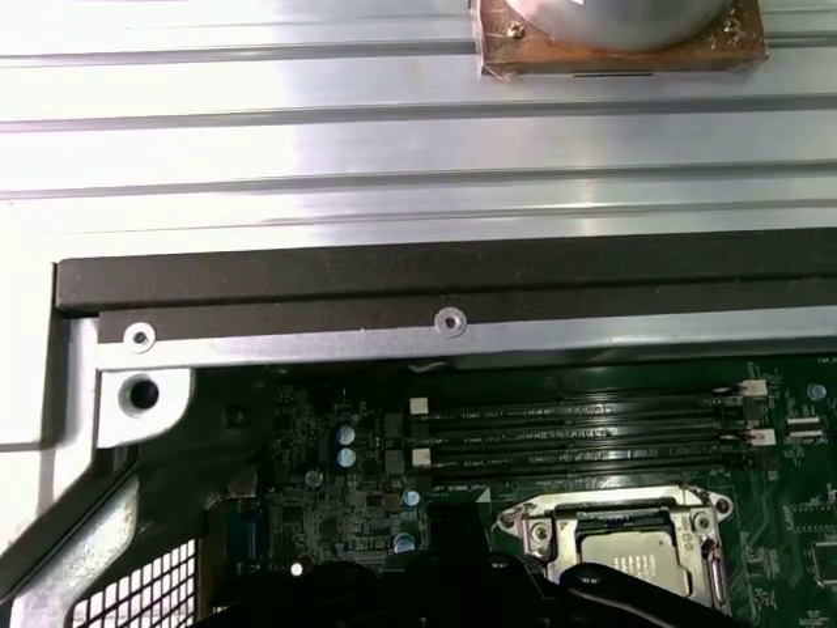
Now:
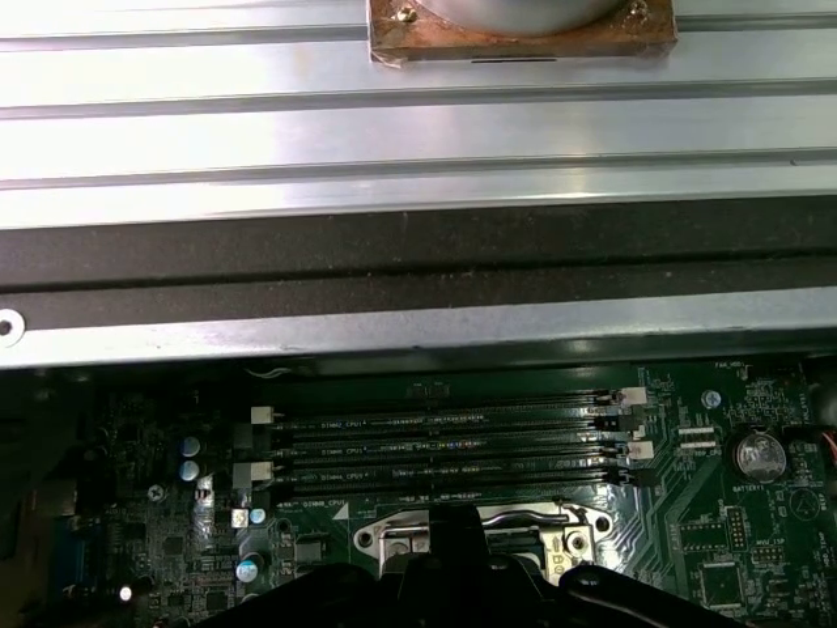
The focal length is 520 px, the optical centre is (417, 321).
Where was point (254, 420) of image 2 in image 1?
[413, 410]
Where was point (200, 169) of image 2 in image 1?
[323, 175]
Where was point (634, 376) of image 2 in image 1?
[745, 370]
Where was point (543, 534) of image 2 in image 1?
[672, 514]
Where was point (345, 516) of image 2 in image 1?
[488, 499]
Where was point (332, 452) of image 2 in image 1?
[473, 440]
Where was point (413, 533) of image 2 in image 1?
[554, 513]
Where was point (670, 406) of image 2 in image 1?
[778, 398]
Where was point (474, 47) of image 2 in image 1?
[578, 63]
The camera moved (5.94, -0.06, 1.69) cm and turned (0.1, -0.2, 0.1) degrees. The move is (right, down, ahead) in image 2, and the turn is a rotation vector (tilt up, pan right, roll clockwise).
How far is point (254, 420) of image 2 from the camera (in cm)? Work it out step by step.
Same point in image 1: (413, 410)
Lens distortion: small
With the camera's turn undone = (413, 410) rotated by (-0.1, 0.2, -0.1) degrees = (415, 411)
Parallax in x = 415 - 254 = 161 px
Pixels from centre = 415 - 417 = -2 px
Depth = (focal length · move right - pixels from centre · move ahead) / parallax = (520 · 5.94 - (-2) · 1.69) / 161 = (3088.8 - (-3.38)) / 161 = 3092.18 / 161 = 19.2 cm
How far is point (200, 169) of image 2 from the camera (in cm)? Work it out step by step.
Same point in image 1: (323, 175)
Lens distortion: small
With the camera's turn undone = (323, 175) rotated by (-0.1, 0.2, -0.1) degrees = (325, 176)
Parallax in x = 325 - 200 = 125 px
Pixels from centre = 325 - 417 = -92 px
Depth = (focal length · move right - pixels from centre · move ahead) / parallax = (520 · 5.94 - (-92) · 1.69) / 125 = (3088.8 - (-155.48)) / 125 = 3244.28 / 125 = 26.0 cm
